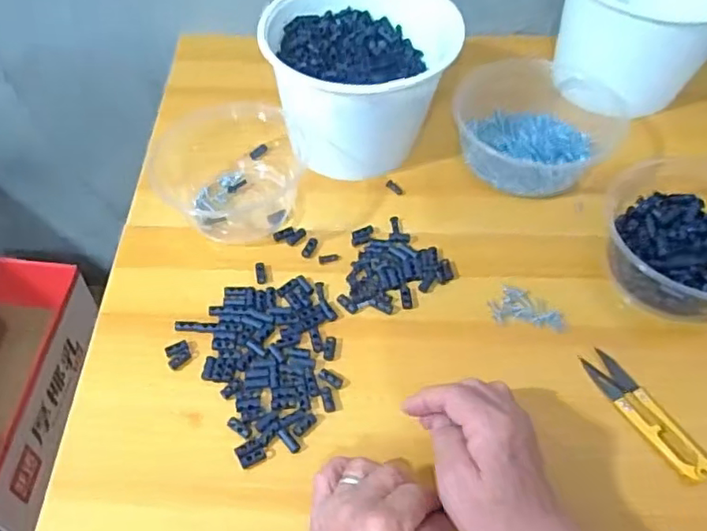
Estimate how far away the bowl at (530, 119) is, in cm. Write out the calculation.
Edges: (463, 78), (588, 171)
Real size ~ 13.9 cm
Size in pixels = sqrt((588 - 463)**2 + (171 - 78)**2) = 156 px
Focal length ~ 600 px
Depth = focal length * real size / size in pixels = 600 * 13.9 / 156 = 53.5 cm
